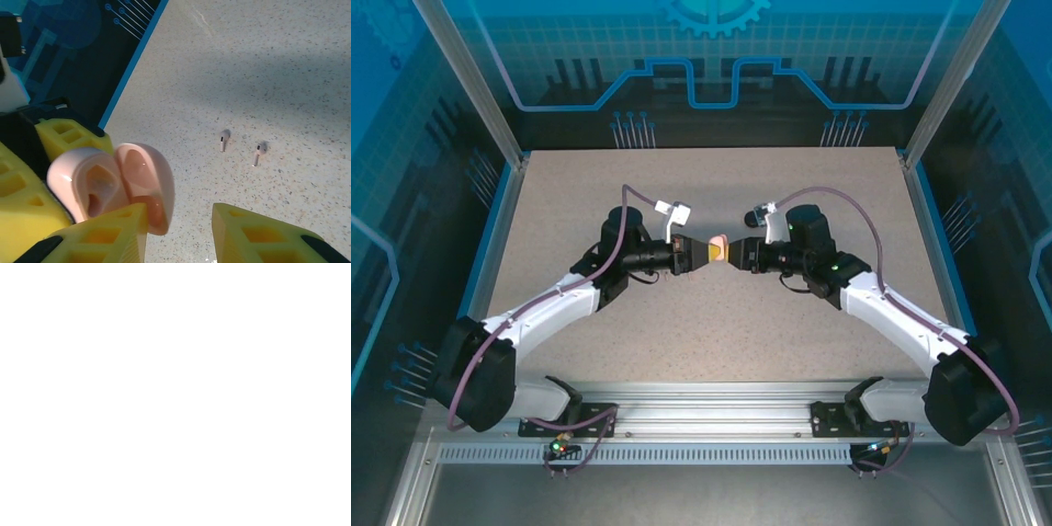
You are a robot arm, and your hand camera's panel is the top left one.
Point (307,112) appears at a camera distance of 27.2 cm.
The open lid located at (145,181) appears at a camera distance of 9.3 cm.
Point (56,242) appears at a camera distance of 6.1 cm.
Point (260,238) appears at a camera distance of 7.2 cm.
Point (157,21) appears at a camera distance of 68.7 cm.
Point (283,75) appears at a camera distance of 31.4 cm.
